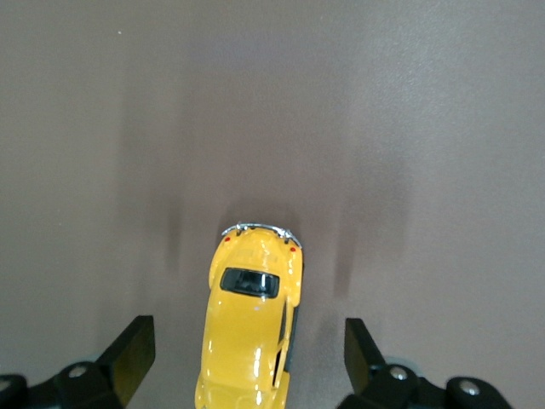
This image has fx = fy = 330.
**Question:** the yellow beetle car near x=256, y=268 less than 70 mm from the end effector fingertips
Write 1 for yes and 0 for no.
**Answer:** 1

